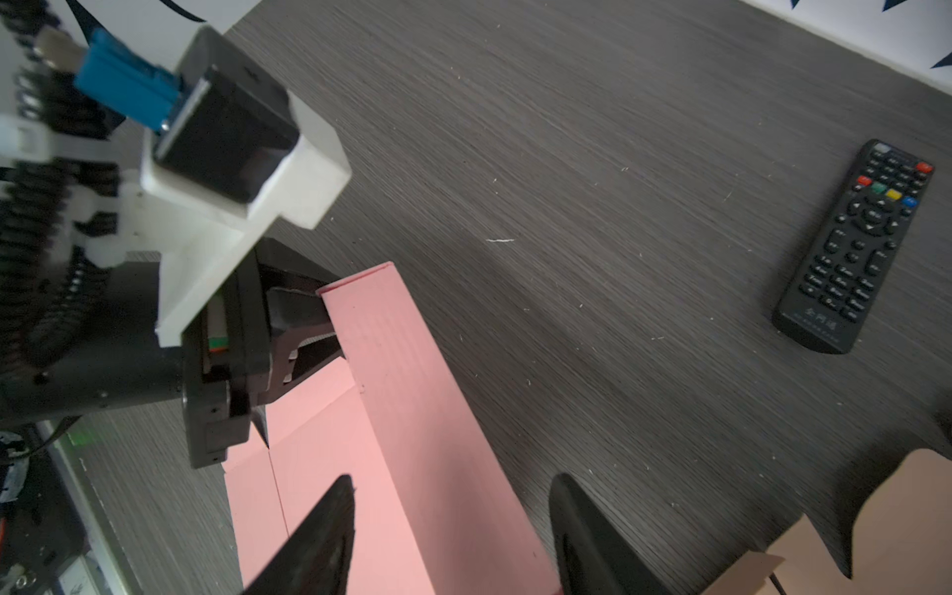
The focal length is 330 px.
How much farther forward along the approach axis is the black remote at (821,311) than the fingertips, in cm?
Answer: 13.0 cm
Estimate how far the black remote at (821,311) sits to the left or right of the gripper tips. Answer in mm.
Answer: right 246 mm
